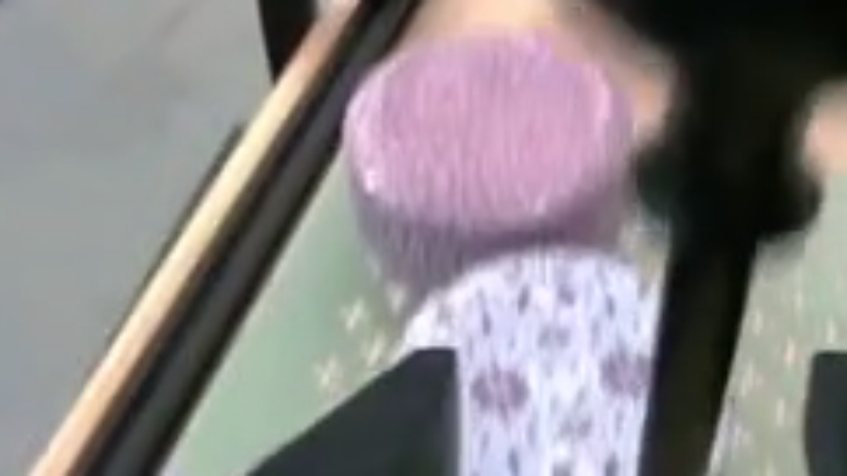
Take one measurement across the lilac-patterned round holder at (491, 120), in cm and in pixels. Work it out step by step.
Real size ≈ 6.0 cm
Edges: (350, 189), (628, 117)
Apparent size = √((628 - 350)² + (189 - 117)²) = 287 px
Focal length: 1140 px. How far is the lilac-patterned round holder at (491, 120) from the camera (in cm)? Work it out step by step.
Distance = focal length × real size / apparent size = 1140 × 6.0 / 287 = 23.8 cm
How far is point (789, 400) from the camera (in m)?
0.228
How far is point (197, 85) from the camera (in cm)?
166.5
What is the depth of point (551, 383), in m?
0.189
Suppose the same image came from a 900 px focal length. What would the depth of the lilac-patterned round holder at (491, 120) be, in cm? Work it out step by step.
Distance = focal length × real size / apparent size = 900 × 6.0 / 287 = 18.8 cm
